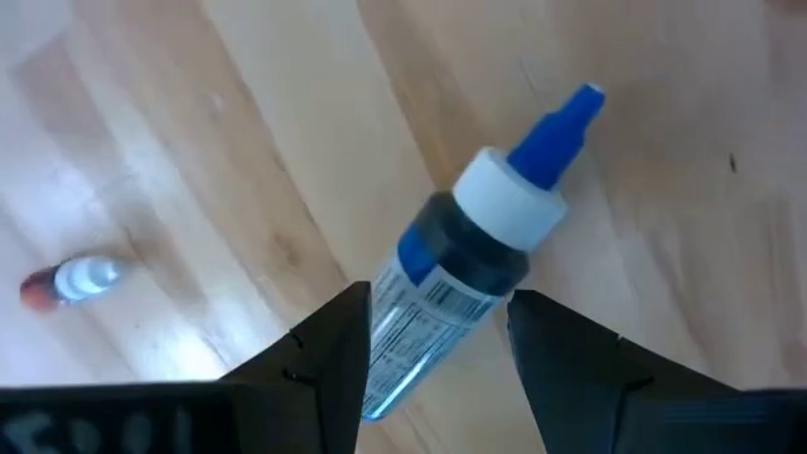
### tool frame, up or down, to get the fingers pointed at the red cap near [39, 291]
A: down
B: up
A

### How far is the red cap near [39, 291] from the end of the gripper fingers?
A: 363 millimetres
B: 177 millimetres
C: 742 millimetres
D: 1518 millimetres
B

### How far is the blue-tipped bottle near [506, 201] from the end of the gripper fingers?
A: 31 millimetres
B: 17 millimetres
A

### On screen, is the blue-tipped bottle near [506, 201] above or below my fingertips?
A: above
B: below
A

